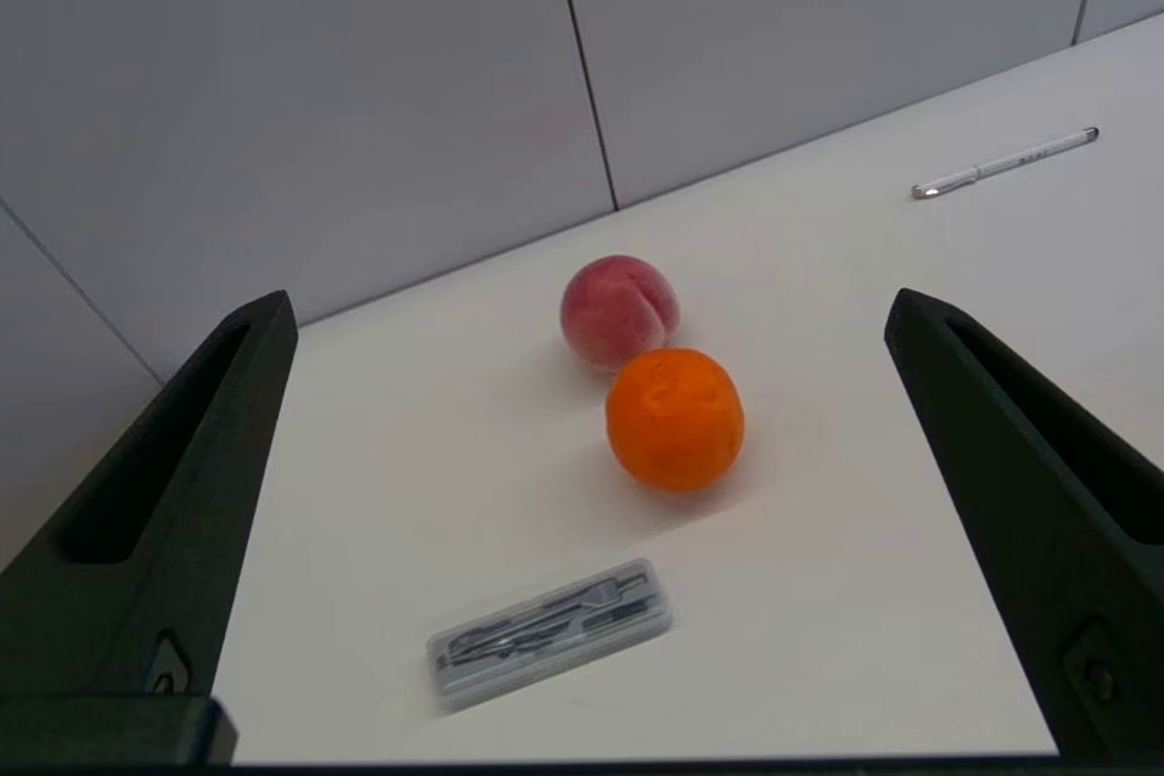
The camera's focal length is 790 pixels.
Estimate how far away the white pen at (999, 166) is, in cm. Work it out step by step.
Actual span ≈ 14.5 cm
Opposite edges: (911, 196), (1100, 133)
Span in pixels = √((1100 − 911)² + (196 − 133)²) = 199 px
Depth = focal length × actual span ÷ span in pixels = 790 × 14.5 ÷ 199 = 57.6 cm
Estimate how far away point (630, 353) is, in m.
0.486
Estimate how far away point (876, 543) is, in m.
0.400
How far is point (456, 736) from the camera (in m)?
0.385
